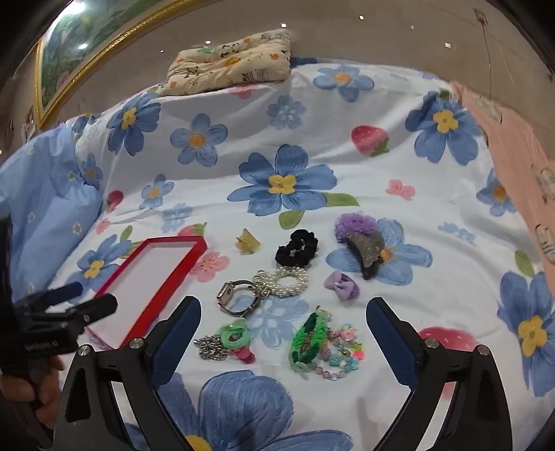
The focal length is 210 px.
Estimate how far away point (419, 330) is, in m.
0.205
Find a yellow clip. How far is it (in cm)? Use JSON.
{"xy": [247, 243], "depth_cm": 38.1}
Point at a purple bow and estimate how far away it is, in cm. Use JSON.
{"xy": [340, 282], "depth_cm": 28.3}
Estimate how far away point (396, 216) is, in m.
0.401
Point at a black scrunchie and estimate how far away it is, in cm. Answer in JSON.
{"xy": [299, 251], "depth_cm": 34.5}
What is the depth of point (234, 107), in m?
0.525
